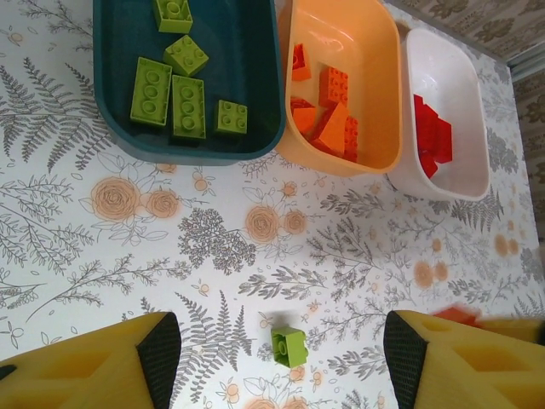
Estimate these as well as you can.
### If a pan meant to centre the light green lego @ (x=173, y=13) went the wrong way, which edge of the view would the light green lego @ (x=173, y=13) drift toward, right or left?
Left

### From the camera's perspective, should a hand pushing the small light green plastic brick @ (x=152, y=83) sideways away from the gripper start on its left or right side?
Right

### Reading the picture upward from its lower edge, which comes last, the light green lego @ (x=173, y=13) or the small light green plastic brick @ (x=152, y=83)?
The light green lego

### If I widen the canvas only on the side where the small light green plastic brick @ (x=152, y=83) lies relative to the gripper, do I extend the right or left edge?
Left

